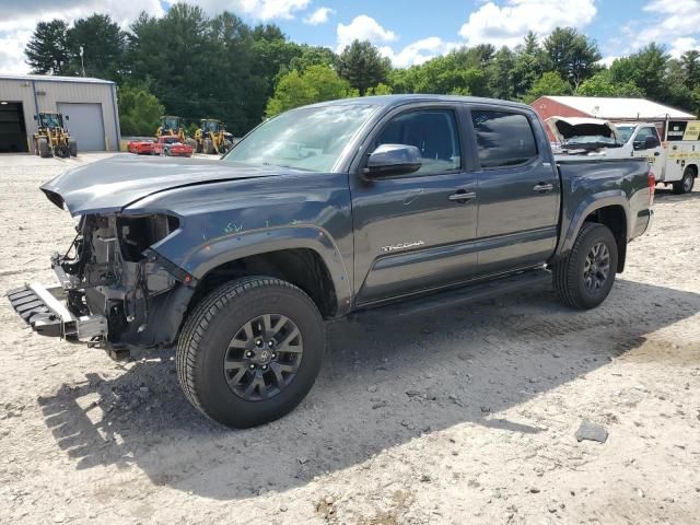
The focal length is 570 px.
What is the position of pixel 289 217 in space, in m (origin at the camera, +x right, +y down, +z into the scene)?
(-0.35, -0.26, 3.26)

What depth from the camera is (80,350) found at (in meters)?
4.42

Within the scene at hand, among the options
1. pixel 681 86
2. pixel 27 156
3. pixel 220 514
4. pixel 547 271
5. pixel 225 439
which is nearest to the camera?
pixel 220 514

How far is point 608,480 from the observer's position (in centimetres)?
288

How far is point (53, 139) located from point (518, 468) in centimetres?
3518

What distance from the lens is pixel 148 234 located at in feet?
10.6

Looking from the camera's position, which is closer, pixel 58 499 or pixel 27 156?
pixel 58 499

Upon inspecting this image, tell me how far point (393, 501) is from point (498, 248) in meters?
2.39

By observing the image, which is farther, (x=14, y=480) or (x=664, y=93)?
(x=664, y=93)

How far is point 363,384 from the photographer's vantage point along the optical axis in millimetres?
3979

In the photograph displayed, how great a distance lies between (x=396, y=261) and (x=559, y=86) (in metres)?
61.8

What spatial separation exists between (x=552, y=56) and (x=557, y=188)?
8092cm

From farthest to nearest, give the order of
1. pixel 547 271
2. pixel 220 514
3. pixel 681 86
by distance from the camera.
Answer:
pixel 681 86 → pixel 547 271 → pixel 220 514

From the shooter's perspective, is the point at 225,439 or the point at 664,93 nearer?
the point at 225,439

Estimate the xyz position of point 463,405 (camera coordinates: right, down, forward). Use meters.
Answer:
(0.73, 0.92, 3.67)

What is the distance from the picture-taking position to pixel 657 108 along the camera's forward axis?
30.0 meters

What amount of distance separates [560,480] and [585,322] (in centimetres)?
269

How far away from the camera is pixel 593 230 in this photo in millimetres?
5328

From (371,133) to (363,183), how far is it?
1.25 ft

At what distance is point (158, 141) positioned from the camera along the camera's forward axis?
33.8 metres

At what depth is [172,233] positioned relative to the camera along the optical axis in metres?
2.92

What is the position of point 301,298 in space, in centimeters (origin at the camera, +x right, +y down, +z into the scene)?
(-29, 21, 336)

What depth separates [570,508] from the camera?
268cm
